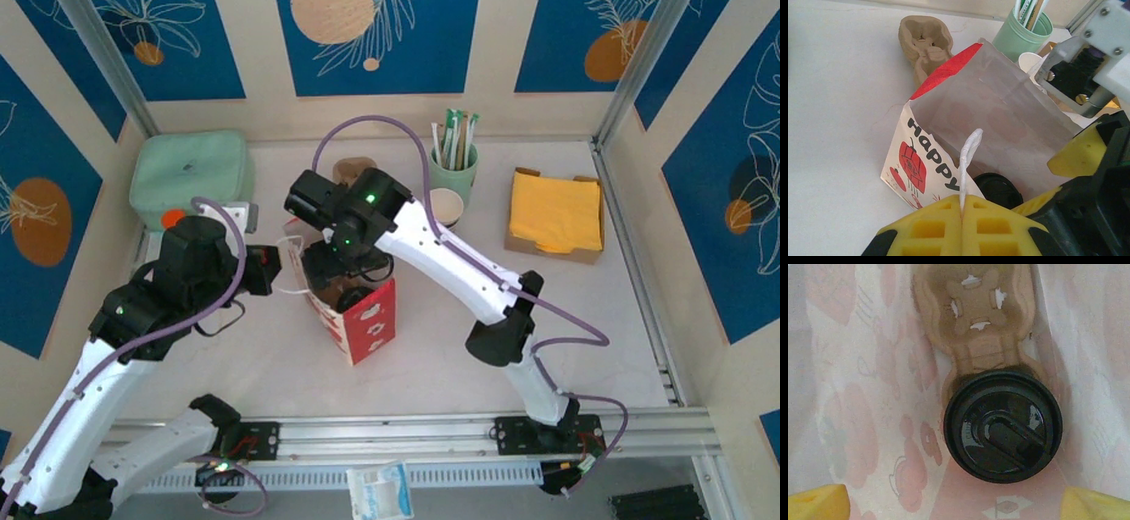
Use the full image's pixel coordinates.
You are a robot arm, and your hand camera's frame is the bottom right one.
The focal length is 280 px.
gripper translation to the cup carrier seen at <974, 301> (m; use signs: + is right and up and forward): +0.021, +0.033, +0.247
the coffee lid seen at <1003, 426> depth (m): 0.196
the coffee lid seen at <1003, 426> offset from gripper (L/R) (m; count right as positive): +0.034
